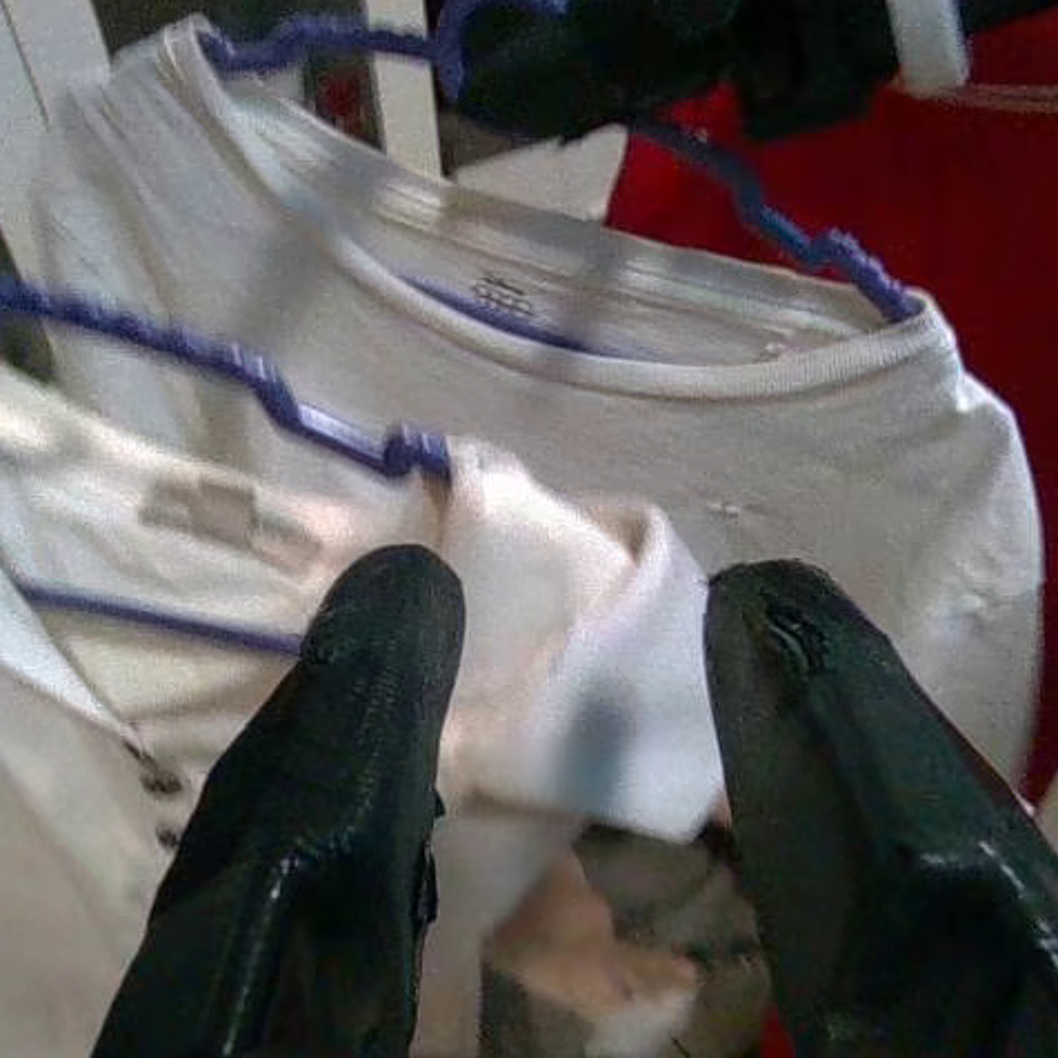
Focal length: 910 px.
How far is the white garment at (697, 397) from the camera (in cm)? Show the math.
Physical size ≈ 33.6 cm
Endpoints: (91, 85), (1041, 574)
Size in the image = √((1041 - 91)² + (574 - 85)²) = 1068 px
Distance from the camera = focal length × physical size / size in the image = 910 × 33.6 / 1068 = 28.6 cm
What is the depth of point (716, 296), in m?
0.267
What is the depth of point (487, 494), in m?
0.158
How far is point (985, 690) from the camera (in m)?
0.317
